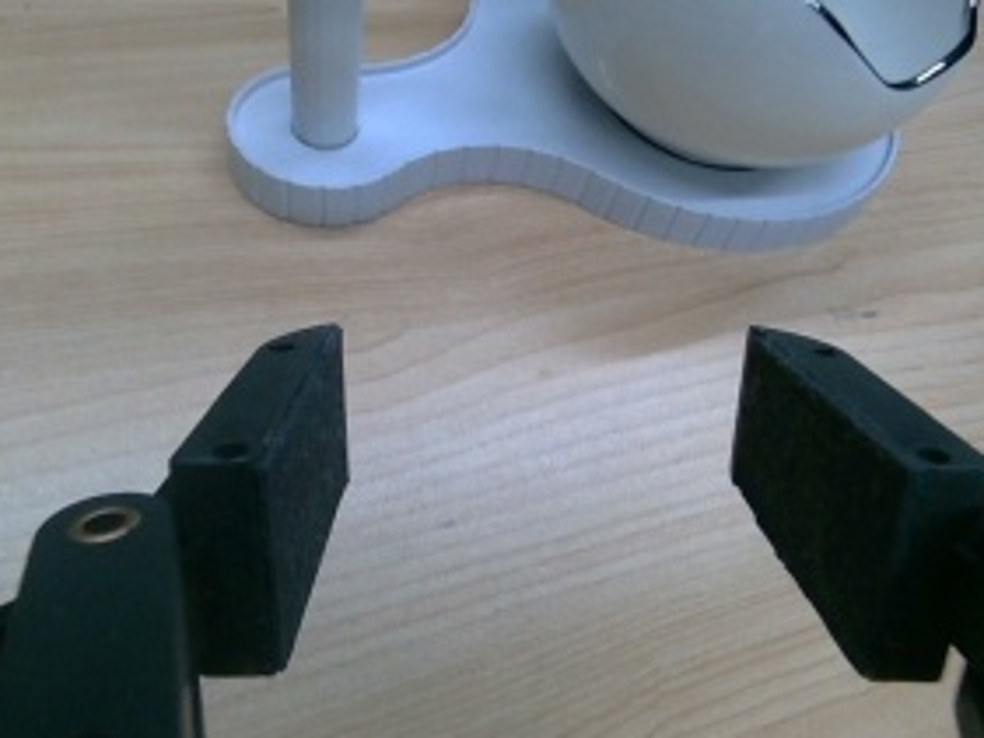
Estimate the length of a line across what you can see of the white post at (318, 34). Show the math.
Actual size ≈ 1.8 cm
Opposite edges: (292, 34), (362, 34)
Apparent size = 362 - 292 = 70 px
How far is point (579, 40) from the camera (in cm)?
22.1
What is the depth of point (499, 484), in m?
0.191
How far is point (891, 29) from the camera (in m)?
0.250
